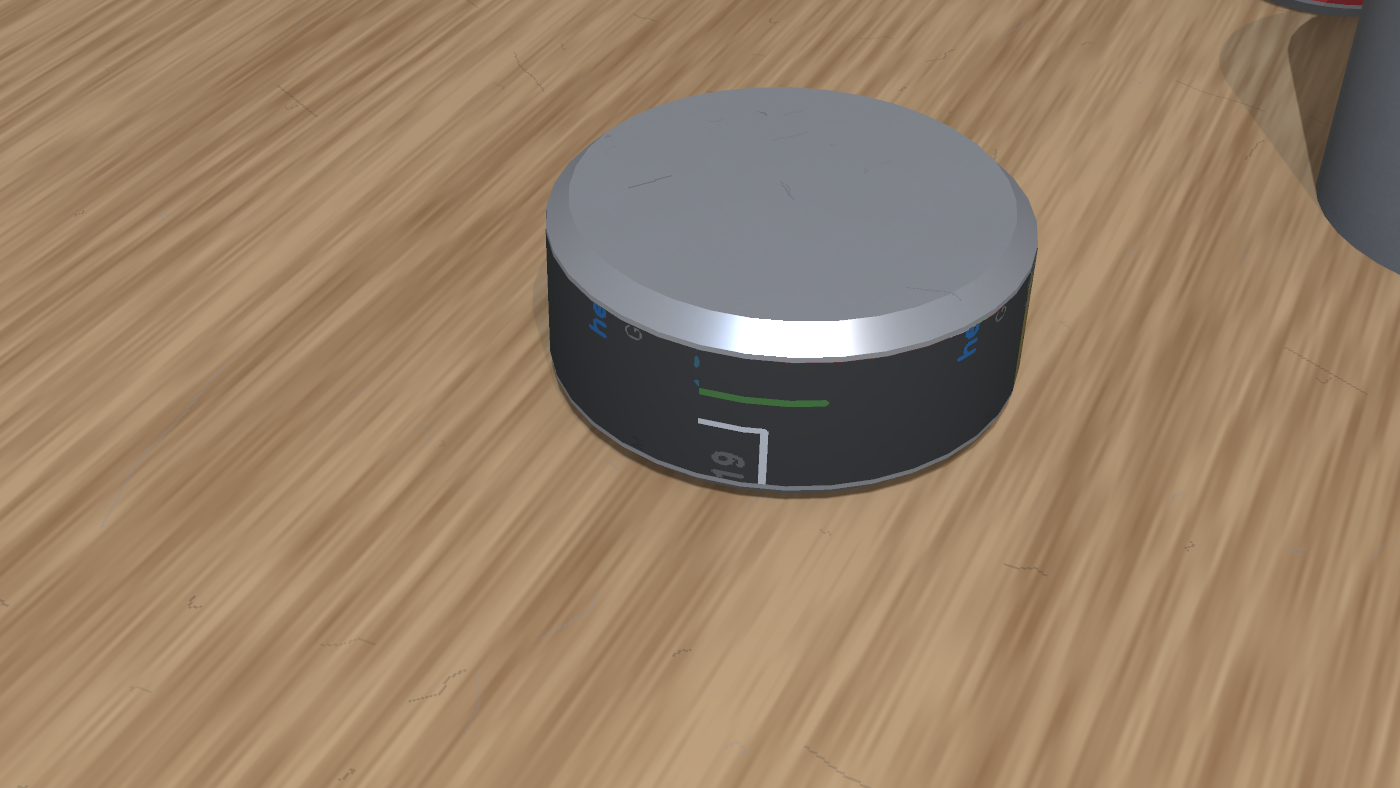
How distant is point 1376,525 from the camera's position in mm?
302

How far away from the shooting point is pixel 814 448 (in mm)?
294

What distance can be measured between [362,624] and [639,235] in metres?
0.078

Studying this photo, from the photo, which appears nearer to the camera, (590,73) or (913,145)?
(913,145)

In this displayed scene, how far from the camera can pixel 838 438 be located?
293 millimetres

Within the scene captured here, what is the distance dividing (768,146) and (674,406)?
0.059 m

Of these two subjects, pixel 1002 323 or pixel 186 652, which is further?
pixel 1002 323

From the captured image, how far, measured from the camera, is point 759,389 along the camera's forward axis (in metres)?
0.287

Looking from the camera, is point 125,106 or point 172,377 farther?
point 125,106

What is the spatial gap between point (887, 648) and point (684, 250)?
0.239 ft

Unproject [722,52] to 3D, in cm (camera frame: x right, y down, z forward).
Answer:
(0.5, -8.1, 43.2)

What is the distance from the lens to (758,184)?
31.6cm

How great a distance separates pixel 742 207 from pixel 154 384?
0.360 feet

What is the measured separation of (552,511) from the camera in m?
0.300

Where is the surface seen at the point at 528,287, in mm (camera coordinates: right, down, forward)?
(-33, -21, 352)

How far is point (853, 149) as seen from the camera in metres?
0.327

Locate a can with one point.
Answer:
(788,287)

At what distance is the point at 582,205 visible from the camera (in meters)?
0.310
